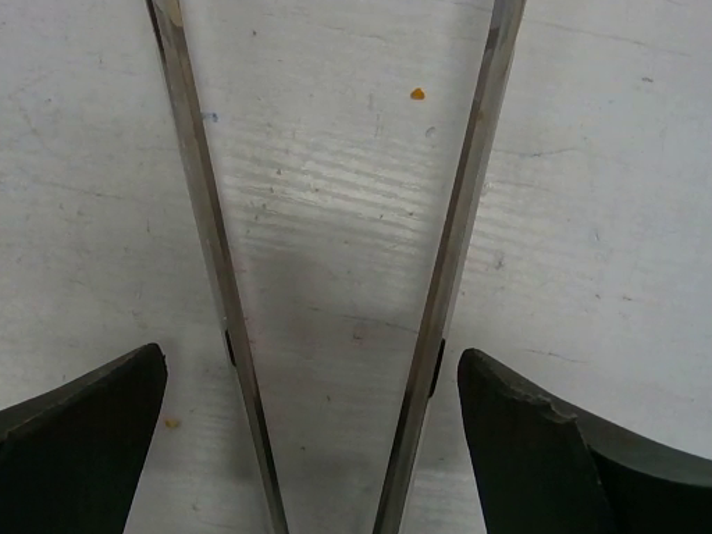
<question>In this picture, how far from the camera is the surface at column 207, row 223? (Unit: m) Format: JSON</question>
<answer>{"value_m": 0.159}</answer>
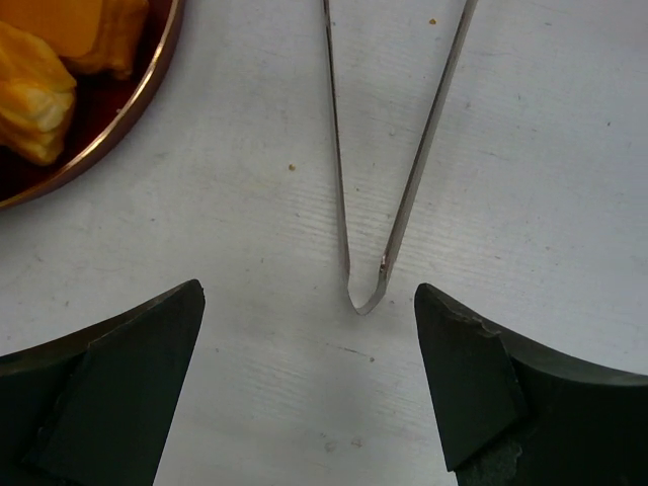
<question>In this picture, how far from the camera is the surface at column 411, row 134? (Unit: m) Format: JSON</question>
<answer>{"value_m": 0.234}</answer>
